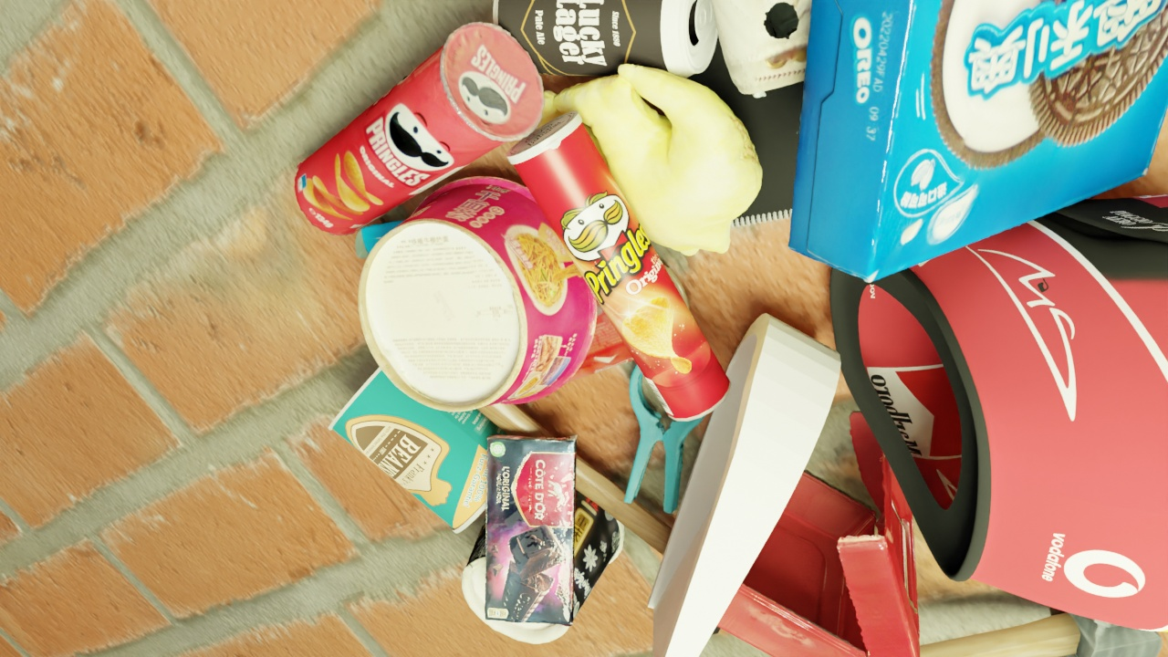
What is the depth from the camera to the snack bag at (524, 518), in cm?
68.6
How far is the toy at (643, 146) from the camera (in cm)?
55.3
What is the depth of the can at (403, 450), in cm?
74.2
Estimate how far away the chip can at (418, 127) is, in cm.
58.1
